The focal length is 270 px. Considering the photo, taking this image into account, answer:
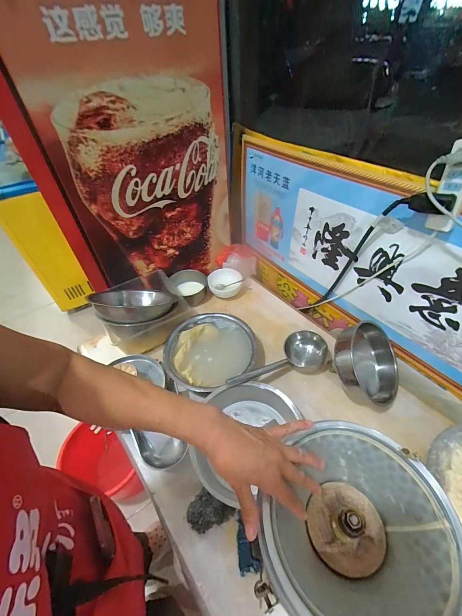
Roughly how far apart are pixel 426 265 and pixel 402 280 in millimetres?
78

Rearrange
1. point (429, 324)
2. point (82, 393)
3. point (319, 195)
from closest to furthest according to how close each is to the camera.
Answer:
point (82, 393) < point (429, 324) < point (319, 195)

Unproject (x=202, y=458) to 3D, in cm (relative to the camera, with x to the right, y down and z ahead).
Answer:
(-7.6, 39.4, 70.1)

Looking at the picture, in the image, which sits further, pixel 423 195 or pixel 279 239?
pixel 279 239

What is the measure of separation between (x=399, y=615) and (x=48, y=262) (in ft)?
6.146

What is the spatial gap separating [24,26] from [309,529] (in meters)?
1.139

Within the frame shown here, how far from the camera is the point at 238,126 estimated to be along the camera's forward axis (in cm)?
111.9

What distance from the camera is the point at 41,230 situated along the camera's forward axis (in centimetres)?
140.7

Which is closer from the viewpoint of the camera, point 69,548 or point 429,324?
point 69,548

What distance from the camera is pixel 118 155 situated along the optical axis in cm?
83.4

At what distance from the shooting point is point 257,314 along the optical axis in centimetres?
117.7

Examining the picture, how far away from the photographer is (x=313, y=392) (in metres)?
0.945

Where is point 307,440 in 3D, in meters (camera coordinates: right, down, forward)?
(0.113, 0.197, 0.398)

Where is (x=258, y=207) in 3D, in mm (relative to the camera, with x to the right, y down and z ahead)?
(120, -440, 1176)

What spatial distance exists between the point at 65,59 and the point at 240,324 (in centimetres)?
89.6

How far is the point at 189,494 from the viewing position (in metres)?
0.714

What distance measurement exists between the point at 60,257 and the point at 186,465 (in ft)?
4.423

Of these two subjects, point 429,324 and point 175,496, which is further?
point 429,324

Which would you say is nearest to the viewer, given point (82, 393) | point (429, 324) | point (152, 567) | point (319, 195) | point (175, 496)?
point (82, 393)

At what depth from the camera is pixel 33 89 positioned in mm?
669

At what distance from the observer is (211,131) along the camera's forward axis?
3.212 ft

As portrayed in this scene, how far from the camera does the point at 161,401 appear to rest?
338 mm

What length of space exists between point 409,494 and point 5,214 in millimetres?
1840
